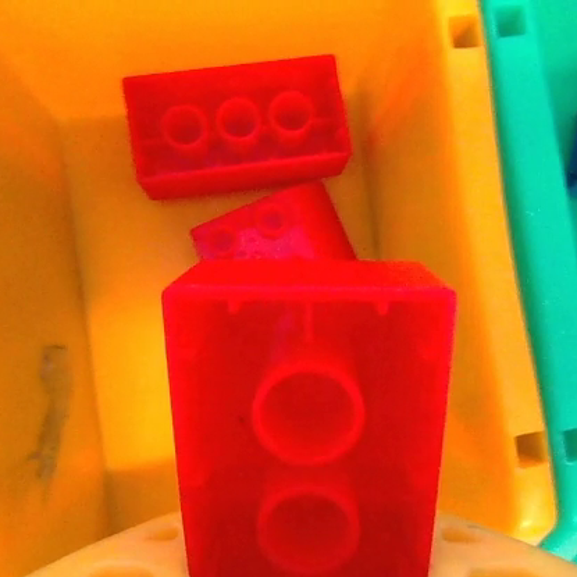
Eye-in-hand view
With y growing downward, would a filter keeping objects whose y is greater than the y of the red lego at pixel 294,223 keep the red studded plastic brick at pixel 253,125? no
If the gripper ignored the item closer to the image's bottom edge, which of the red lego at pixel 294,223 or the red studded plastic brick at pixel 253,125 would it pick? the red studded plastic brick
